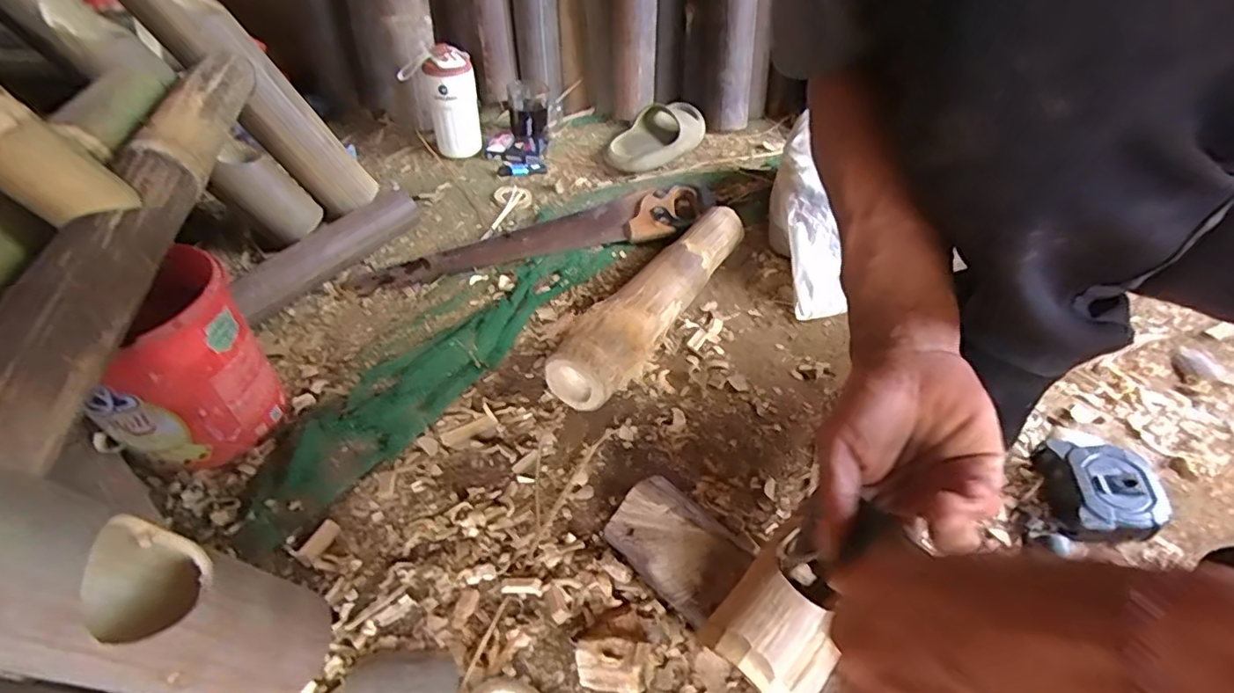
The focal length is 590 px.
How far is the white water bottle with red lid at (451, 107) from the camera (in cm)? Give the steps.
Opposite edges: (441, 43), (464, 159)
True size: about 19.4 cm
Size in pixels = sqrt((464 - 441)^2 + (159 - 43)^2) = 118 px
Distance = focal length * true size / size in pixels = 590 * 19.4 / 118 = 97.0 cm
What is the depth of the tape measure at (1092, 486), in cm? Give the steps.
Opposite edges: (1040, 498), (1169, 498)
True size: about 11.3 cm
Size in pixels = 1169 - 1040 = 129 px
Distance = focal length * true size / size in pixels = 590 * 11.3 / 129 = 51.7 cm
